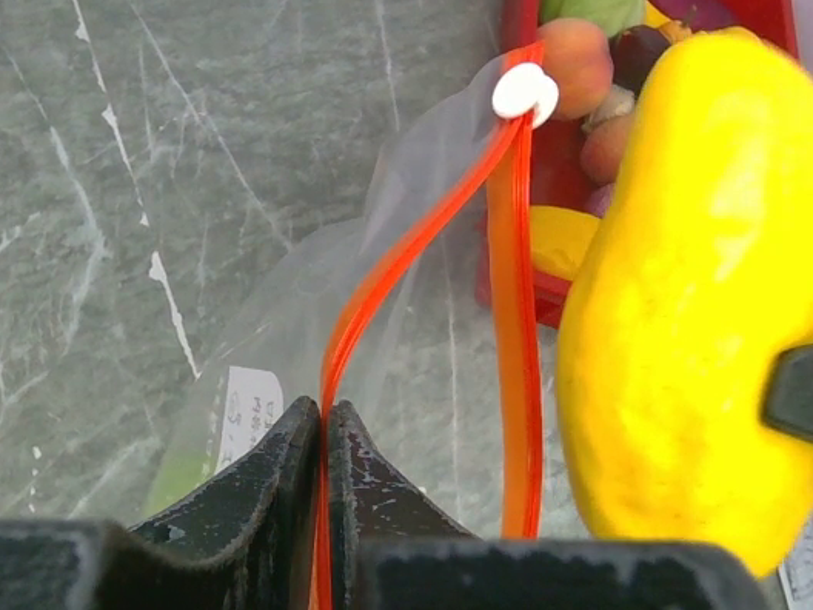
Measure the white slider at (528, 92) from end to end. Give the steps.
Physical span ≈ 1.7 cm
Edge pixels: (496, 84), (557, 101)
Apparent span = √((557 − 496)² + (101 − 84)²) = 63 px
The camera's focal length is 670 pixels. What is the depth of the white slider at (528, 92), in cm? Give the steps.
Depth = focal length × physical span ÷ apparent span = 670 × 1.7 ÷ 63 = 18.1 cm
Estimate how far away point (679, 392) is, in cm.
12.7
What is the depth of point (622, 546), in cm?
3.5
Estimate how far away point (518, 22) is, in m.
0.53
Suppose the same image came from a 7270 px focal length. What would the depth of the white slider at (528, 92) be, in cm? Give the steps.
Depth = focal length × physical span ÷ apparent span = 7270 × 1.7 ÷ 63 = 196.2 cm
